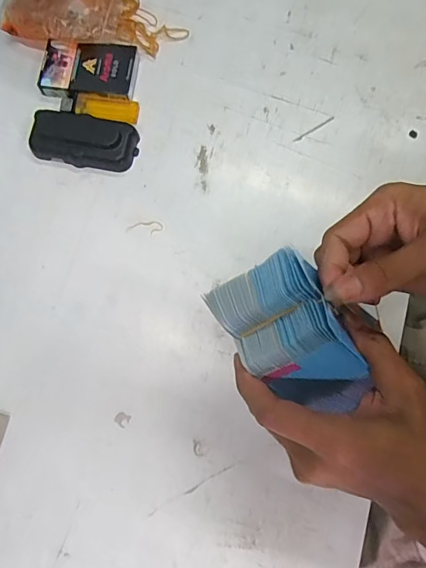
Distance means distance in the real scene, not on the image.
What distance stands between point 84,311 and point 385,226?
28.2 centimetres

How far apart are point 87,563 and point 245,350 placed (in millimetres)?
249

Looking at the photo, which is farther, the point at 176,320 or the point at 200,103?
the point at 200,103

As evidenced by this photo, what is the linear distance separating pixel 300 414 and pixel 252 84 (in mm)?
367

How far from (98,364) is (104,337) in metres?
0.026

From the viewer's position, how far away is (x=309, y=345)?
24.9 cm

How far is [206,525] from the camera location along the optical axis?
36.4 cm

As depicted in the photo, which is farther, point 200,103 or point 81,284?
point 200,103

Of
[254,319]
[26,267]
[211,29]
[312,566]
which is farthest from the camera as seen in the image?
[211,29]

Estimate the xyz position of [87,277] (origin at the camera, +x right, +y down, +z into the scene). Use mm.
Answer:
(-123, -6, 412)

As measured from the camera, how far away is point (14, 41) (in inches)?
18.14

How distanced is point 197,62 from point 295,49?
0.109 metres

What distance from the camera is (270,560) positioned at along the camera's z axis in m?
0.359

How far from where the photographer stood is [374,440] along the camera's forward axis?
9.35 inches

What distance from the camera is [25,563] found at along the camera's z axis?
1.163 ft

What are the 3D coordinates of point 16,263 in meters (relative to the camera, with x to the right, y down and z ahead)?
(-0.194, -0.021, 0.417)

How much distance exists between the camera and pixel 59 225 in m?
0.423

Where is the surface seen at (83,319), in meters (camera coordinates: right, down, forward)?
(-0.124, 0.034, 0.404)

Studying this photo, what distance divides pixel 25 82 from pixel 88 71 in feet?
0.235

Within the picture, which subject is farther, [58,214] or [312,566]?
[58,214]

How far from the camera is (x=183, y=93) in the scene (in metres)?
0.460

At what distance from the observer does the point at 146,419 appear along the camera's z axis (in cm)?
38.3

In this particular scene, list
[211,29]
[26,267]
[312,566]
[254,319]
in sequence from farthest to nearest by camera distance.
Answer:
[211,29] > [26,267] > [312,566] > [254,319]
